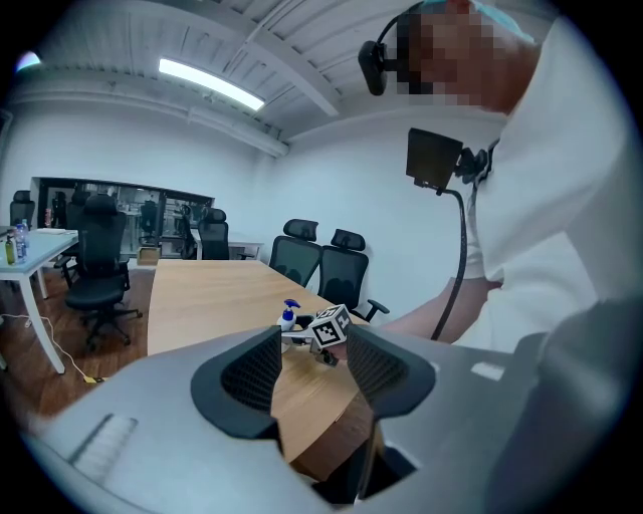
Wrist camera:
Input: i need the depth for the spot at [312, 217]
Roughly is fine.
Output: The spot at [312, 217] sits about 5 ft away.
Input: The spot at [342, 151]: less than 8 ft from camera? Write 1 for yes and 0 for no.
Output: 1
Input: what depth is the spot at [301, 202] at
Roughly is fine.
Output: Maybe 6 ft.
